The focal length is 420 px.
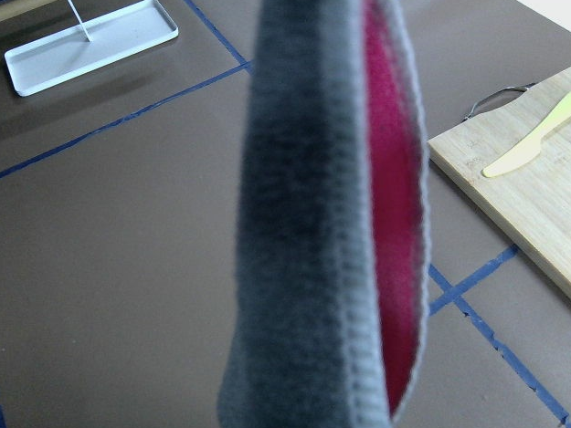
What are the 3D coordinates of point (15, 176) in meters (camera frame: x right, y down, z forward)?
(-0.322, -0.045, 0.504)

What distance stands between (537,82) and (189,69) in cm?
45.5

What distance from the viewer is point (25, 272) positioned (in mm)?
434

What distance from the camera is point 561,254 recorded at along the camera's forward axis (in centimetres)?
39.0

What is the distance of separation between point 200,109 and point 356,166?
47.9cm

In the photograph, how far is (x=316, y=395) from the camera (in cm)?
10.4

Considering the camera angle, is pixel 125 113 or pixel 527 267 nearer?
pixel 527 267

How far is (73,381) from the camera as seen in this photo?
1.222ft

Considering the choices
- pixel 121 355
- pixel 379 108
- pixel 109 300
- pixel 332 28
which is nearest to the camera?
pixel 332 28

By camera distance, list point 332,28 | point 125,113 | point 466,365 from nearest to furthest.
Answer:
1. point 332,28
2. point 466,365
3. point 125,113

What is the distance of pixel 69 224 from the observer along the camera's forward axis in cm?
46.2

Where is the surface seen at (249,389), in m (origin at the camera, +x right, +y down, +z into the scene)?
(-0.009, 0.046, 0.110)

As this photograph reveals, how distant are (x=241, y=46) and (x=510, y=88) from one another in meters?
0.364

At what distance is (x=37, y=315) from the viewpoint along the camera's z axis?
408mm

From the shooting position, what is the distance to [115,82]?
1.914ft

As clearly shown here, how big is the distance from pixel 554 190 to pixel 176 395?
16.19 inches

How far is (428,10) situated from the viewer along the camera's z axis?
62.2 cm

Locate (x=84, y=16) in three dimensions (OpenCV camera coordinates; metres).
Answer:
(-0.323, -0.317, 0.676)

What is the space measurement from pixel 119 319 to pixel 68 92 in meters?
0.351

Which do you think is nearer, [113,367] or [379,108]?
[379,108]

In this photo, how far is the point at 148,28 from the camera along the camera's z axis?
2.112ft

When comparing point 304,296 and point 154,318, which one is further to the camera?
point 154,318

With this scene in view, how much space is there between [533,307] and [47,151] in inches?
22.16
